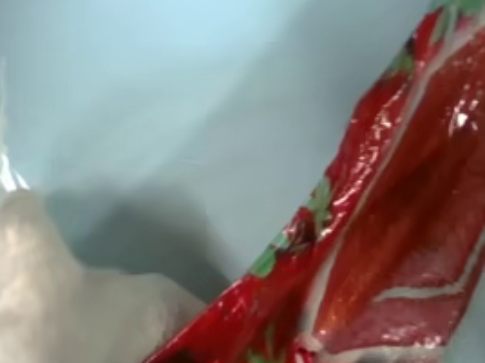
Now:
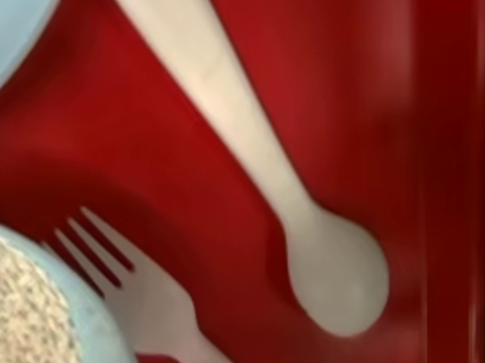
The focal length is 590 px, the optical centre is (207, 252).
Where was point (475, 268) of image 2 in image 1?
out of view
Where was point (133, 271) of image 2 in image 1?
out of view
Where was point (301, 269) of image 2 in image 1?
out of view
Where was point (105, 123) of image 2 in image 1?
out of view
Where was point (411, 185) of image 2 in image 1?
out of view
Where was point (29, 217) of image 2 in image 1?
out of view
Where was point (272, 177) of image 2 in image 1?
out of view
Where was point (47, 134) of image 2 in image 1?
out of view
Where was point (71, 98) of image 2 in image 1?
out of view
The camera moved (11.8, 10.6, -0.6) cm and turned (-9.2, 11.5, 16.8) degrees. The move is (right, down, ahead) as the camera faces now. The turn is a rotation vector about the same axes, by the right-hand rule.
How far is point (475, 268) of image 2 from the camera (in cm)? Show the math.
In image 1: out of view, so can't triangulate
Estimated depth ≈ 20.4 cm
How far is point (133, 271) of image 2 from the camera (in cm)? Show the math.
In image 1: out of view, so can't triangulate
Estimated depth ≈ 18.0 cm
